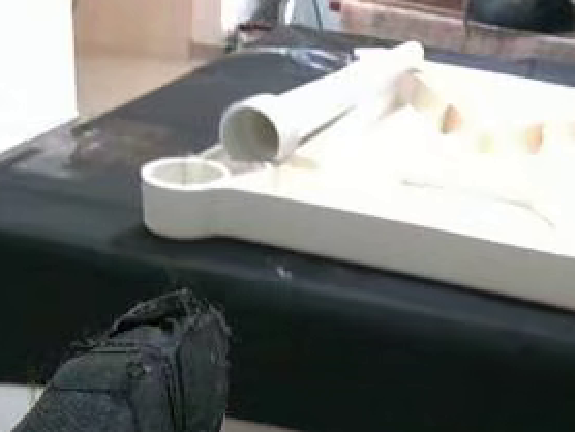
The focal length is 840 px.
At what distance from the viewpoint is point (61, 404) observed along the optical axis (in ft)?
0.258

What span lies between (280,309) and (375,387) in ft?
0.238

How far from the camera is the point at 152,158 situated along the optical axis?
2.313 feet

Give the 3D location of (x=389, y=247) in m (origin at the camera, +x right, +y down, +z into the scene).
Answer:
(0.064, 0.020, 0.520)

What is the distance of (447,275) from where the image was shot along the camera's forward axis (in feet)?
1.676

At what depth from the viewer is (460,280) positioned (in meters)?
0.509

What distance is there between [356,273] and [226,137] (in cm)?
14.5

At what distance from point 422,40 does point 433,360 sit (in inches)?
48.26

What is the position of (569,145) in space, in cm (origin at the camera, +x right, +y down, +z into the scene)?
(27.7, -6.9, 80.3)

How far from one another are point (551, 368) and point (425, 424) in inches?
3.32

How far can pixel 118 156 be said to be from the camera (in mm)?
705

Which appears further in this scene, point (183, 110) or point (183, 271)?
point (183, 110)

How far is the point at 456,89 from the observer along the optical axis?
94.4 centimetres

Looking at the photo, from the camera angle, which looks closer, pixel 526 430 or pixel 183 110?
pixel 526 430

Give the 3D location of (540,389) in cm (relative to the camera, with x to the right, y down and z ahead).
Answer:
(14.3, 9.9, 46.0)

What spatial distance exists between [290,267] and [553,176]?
0.298 metres

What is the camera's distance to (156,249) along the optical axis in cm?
54.7

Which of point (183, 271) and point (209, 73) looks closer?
point (183, 271)

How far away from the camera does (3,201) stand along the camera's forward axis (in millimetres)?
602

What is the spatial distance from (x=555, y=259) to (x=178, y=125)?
0.415 m

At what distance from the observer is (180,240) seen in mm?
560
